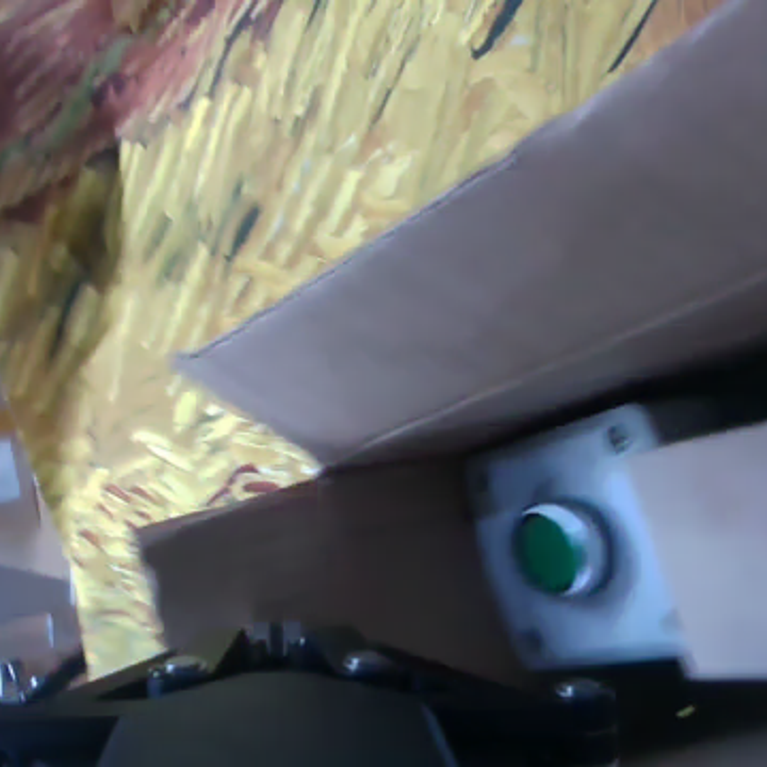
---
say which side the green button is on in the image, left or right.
right
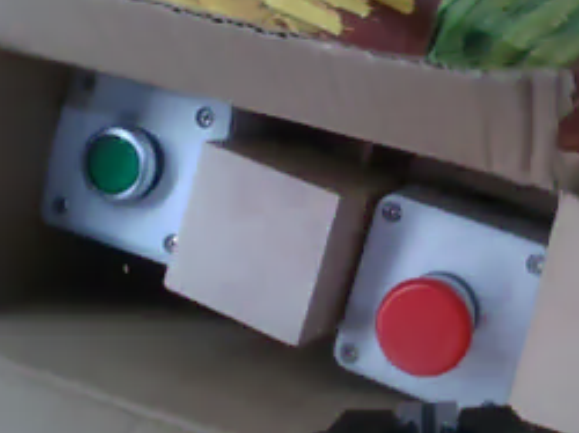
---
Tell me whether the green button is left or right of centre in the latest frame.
left
